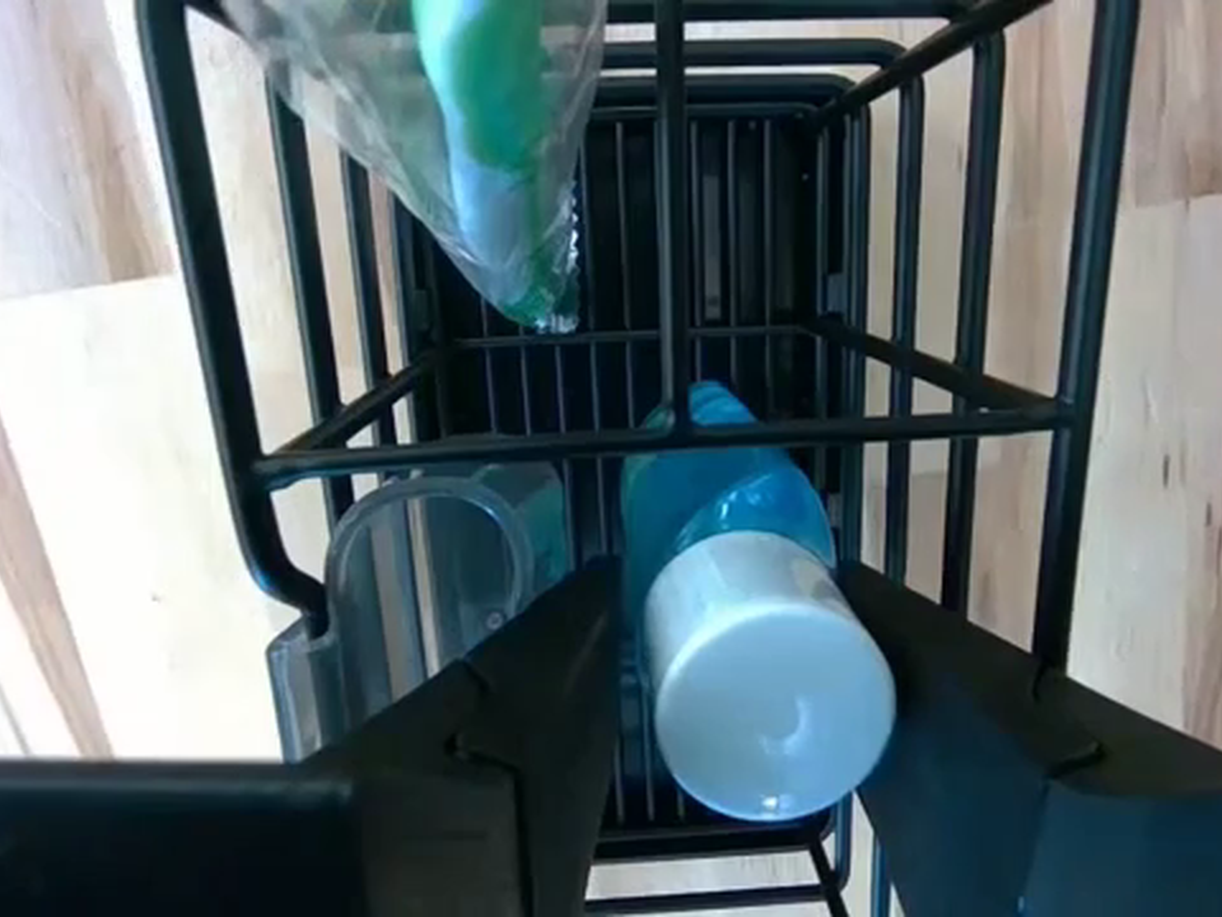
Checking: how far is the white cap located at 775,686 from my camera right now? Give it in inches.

Depth: 3.0 inches.

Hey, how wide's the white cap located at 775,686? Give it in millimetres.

Somewhere near 22 millimetres.

